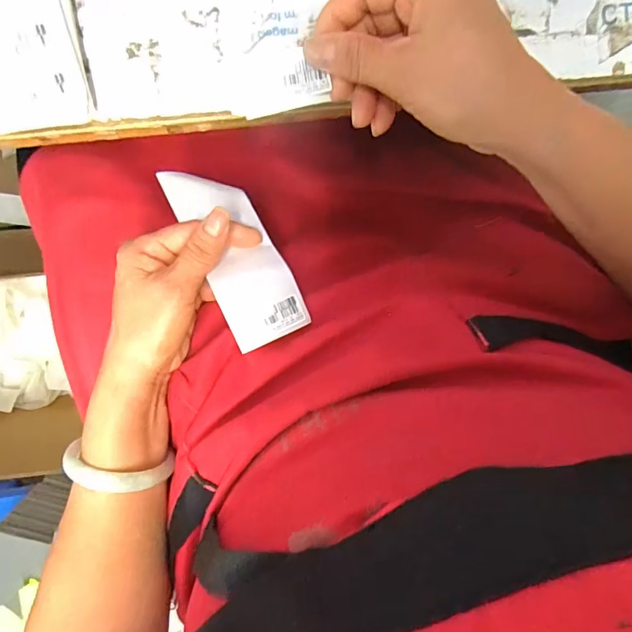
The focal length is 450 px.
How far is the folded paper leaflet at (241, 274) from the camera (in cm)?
31.1
